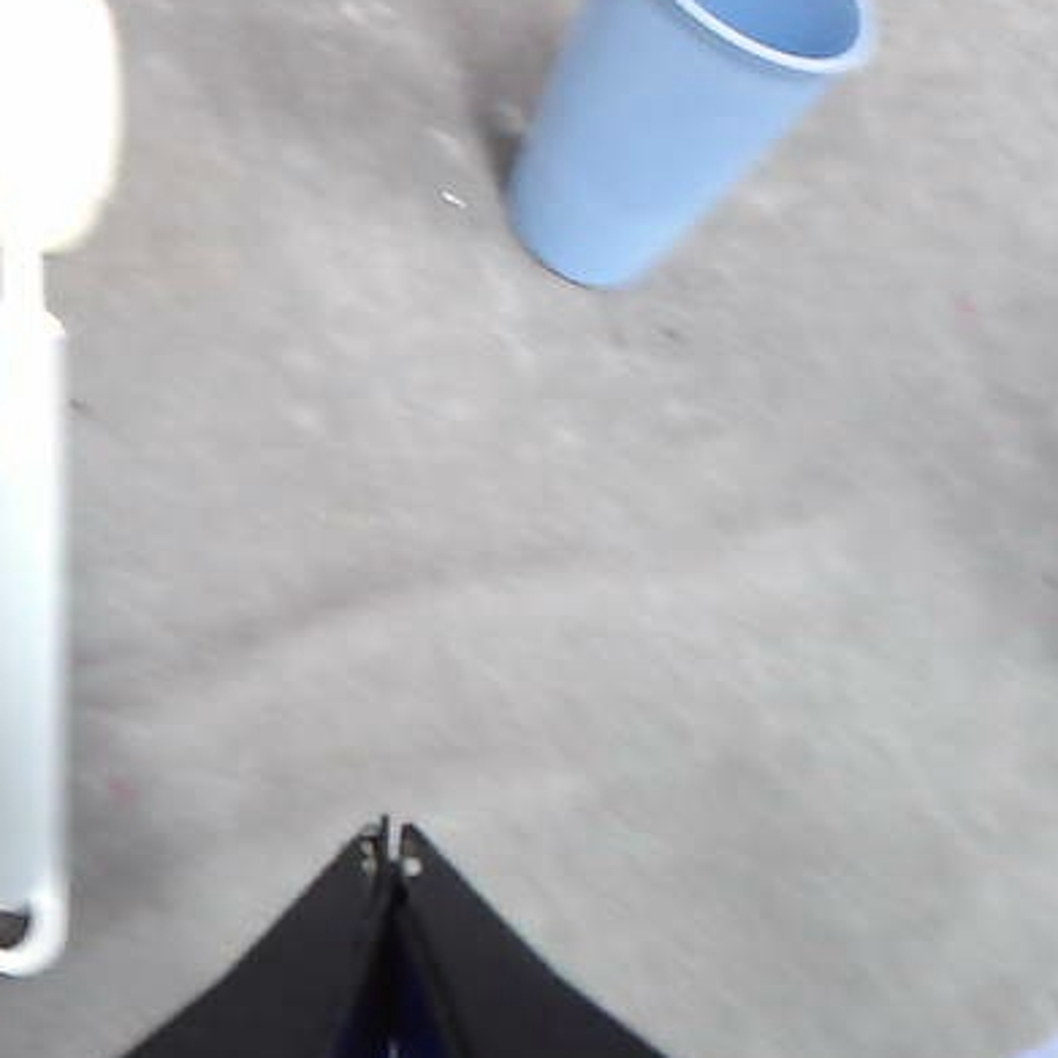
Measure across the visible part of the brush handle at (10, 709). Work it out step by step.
True size ≈ 16.7 cm
Opposite edges: (10, 302), (10, 975)
Size in pixels = 975 - 302 = 673 px
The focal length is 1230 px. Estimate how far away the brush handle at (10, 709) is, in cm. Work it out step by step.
Distance from the camera = focal length * true size / size in pixels = 1230 * 16.7 / 673 = 30.5 cm
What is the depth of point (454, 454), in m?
0.377
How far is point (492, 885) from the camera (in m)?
0.312
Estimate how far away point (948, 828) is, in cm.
37.5
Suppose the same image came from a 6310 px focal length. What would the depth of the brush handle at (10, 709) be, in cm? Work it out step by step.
Distance from the camera = focal length * true size / size in pixels = 6310 * 16.7 / 673 = 156.6 cm
